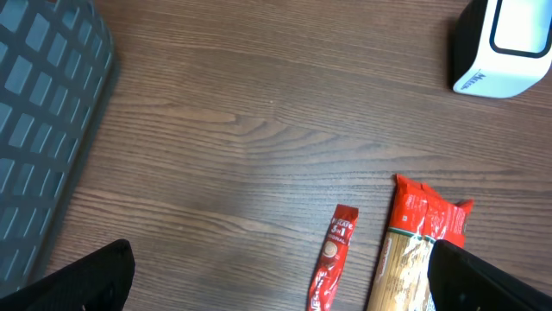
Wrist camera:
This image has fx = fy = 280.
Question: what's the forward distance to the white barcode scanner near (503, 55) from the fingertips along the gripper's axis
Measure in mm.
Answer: 270 mm

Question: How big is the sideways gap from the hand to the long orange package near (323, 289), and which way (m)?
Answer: right 0.050 m

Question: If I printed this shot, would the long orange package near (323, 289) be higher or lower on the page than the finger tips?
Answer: lower

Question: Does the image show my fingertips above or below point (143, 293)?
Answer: above

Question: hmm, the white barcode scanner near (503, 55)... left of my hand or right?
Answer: right

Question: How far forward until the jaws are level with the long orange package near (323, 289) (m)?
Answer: 0.139 m

